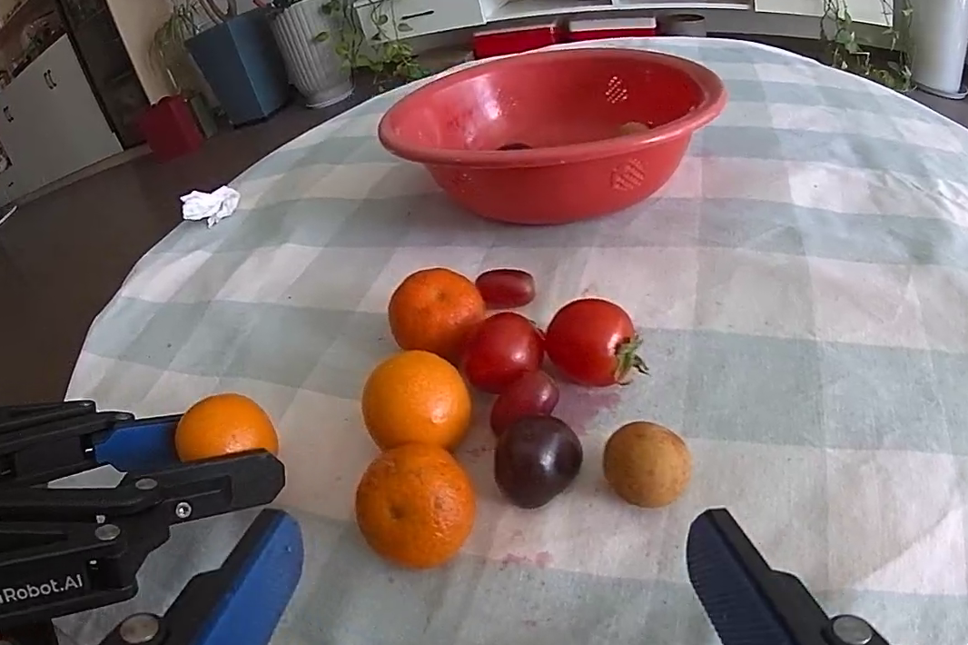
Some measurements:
To stop the brown fruit @ (648, 462) from being pushed sideways into the white tissue, which side of the brown fruit @ (648, 462) should a stopper go on, right or left, as the camera sees it?
Left.
Does moving the white tissue a short way to the right in the image take it farther from the brown fruit @ (648, 462)?
No.
